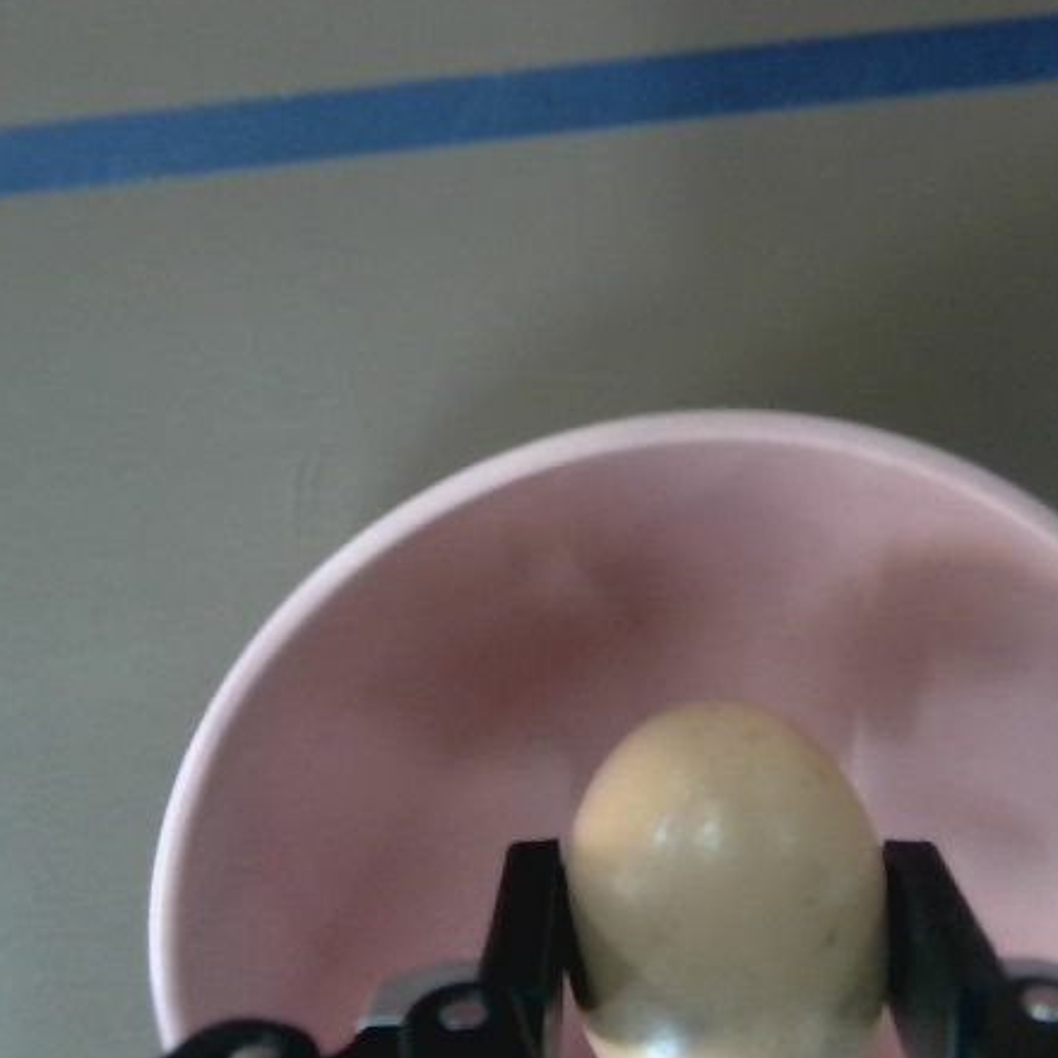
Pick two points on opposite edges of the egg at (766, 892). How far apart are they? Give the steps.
Physical span ≈ 3.8 cm
Edges: (571, 892), (883, 892)
Span in pixels = 883 − 571 = 312 px
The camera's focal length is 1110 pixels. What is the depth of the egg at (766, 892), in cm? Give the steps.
Distance = focal length × physical span ÷ span in pixels = 1110 × 3.8 ÷ 312 = 13.5 cm
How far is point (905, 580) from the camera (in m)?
0.16
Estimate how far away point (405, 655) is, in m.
0.15
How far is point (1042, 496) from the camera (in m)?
0.18
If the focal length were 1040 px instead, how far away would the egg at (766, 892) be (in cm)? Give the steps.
Distance = focal length × physical span ÷ span in pixels = 1040 × 3.8 ÷ 312 = 12.7 cm
